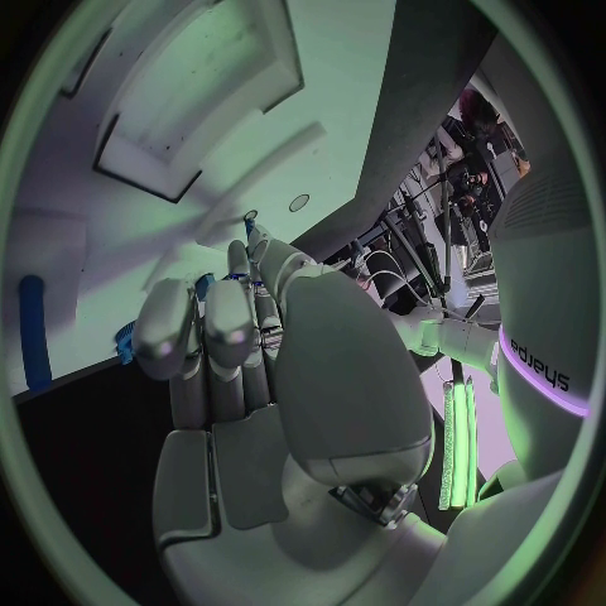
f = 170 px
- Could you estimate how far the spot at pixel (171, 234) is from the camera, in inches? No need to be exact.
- Around 4 in
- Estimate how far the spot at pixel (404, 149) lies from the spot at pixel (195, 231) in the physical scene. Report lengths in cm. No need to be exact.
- Around 26 cm
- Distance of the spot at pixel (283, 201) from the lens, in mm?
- Around 138 mm
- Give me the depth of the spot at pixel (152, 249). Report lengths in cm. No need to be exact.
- Around 9 cm
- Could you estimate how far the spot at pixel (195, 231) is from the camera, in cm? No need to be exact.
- Around 11 cm
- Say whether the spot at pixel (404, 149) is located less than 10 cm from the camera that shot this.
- No
